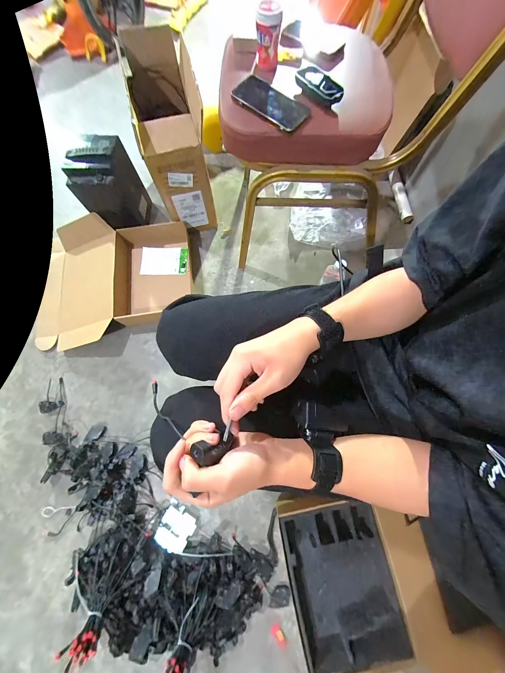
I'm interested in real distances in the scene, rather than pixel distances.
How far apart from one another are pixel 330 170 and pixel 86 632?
116.6cm

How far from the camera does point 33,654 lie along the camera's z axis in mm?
637

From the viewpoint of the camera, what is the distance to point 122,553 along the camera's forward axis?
63.8 cm

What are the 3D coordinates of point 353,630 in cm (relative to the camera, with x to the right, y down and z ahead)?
(25.8, 75.3, 60.2)

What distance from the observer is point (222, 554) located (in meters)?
0.66

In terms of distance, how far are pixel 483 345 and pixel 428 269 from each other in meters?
0.12

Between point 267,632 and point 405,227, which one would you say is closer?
point 267,632

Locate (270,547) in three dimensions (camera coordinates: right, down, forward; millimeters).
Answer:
(52, 600, 669)

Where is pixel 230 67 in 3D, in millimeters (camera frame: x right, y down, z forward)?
(-50, -600, 525)

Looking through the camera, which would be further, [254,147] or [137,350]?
[137,350]

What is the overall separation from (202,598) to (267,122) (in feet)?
3.73

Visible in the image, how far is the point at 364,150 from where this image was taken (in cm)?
53.7

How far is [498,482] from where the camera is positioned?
0.702 ft

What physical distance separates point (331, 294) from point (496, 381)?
0.21 meters

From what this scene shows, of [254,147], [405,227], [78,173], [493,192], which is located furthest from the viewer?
[405,227]

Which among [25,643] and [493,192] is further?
[25,643]

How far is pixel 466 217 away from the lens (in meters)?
0.26

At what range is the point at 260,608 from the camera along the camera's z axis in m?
0.63

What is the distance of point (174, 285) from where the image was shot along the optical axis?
93.1cm

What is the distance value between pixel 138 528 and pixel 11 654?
0.47 m

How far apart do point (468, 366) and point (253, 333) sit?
236 mm

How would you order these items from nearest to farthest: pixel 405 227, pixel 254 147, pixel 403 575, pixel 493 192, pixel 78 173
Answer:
pixel 493 192, pixel 254 147, pixel 403 575, pixel 78 173, pixel 405 227

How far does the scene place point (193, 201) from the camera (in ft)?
2.77
